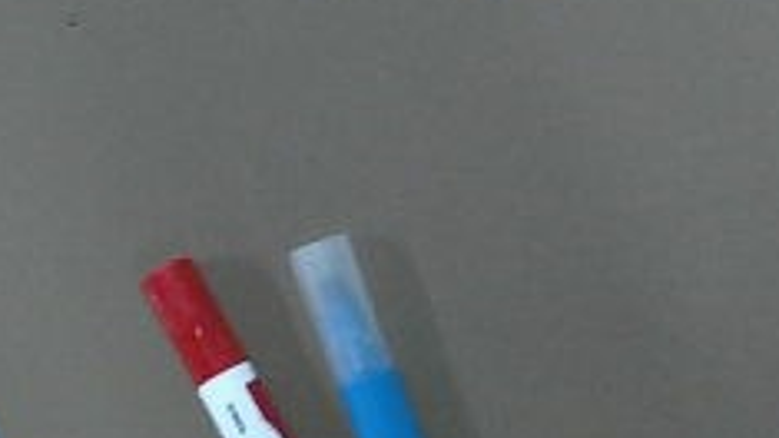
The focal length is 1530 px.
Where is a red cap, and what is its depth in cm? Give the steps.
Pixel: (177, 296)
Opposite edges: (163, 268), (220, 368)
Span in pixels = √((220 - 163)² + (368 - 268)²) = 115 px
Physical span ≈ 2.9 cm
Distance = focal length · physical span / span in pixels = 1530 · 2.9 / 115 = 38.6 cm
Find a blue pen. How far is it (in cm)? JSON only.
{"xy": [386, 423], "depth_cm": 36.7}
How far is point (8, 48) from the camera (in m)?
0.407
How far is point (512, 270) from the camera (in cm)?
36.9
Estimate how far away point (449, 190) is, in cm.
37.3
